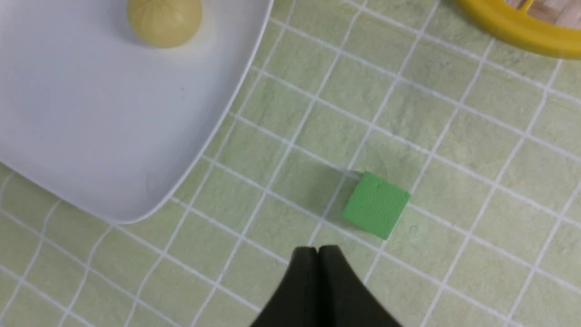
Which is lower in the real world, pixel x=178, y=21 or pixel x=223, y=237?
Pixel x=223, y=237

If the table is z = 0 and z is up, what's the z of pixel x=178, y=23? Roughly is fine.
4 centimetres

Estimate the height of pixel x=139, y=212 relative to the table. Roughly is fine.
2 centimetres

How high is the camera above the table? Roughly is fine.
32 centimetres

